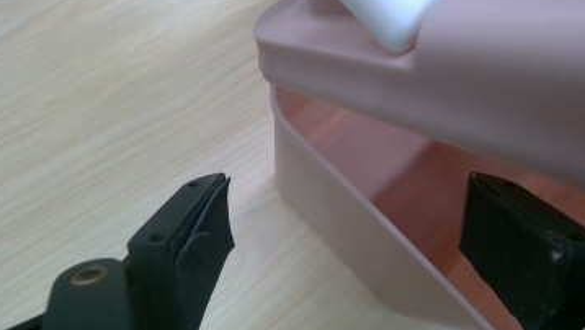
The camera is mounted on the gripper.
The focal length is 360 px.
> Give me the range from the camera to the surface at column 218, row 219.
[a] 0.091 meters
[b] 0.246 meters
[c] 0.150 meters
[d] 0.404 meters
[a]
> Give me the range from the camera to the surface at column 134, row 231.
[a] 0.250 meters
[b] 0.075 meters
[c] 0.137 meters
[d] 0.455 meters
[a]
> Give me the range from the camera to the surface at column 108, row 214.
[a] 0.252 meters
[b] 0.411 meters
[a]
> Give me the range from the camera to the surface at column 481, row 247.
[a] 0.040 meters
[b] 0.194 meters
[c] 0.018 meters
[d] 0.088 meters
[d]
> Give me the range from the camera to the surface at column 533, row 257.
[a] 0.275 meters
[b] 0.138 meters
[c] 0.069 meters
[c]
